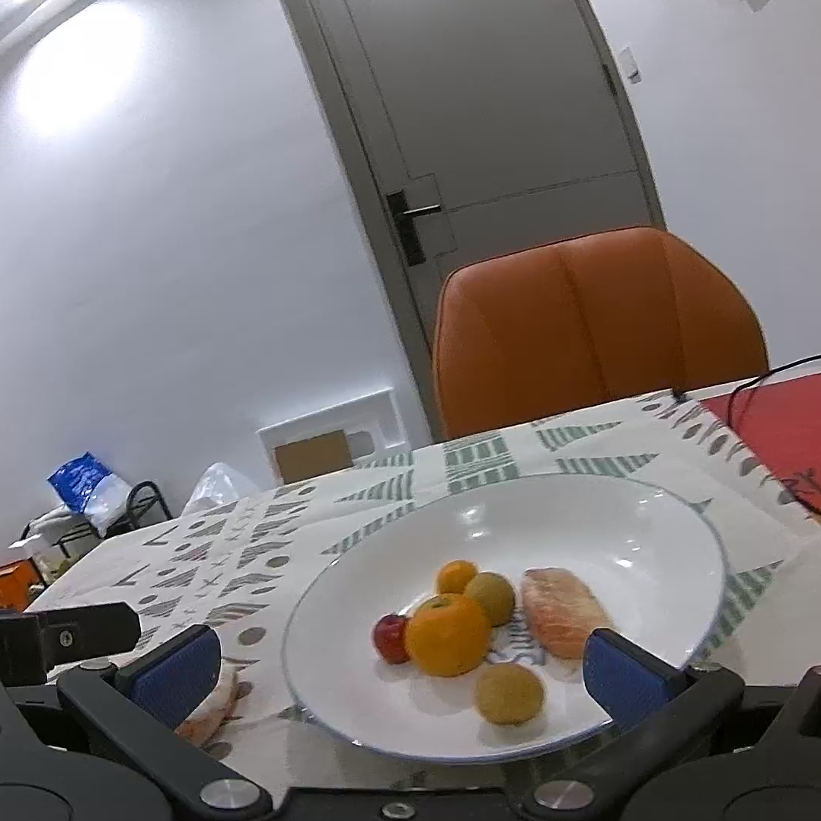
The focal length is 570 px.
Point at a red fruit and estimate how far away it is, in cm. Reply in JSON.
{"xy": [388, 632], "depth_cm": 26.7}
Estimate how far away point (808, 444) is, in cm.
33.7
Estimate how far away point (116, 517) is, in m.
1.807
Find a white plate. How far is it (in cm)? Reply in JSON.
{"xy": [642, 550], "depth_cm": 26.2}
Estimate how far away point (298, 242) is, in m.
1.582
